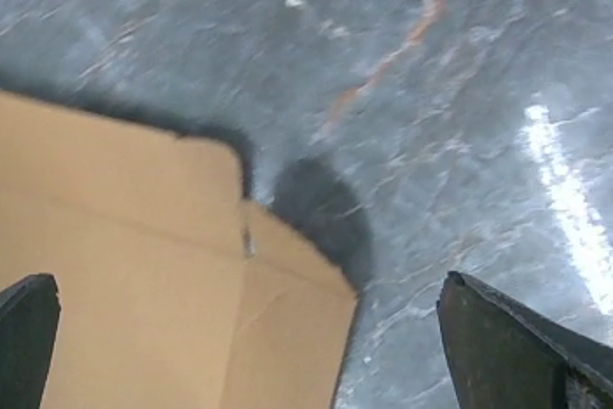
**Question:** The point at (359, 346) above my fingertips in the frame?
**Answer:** No

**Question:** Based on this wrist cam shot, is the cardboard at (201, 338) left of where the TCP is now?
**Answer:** Yes

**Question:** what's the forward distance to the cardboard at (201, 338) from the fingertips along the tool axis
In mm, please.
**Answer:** 94 millimeters

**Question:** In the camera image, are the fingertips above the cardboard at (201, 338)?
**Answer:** Yes

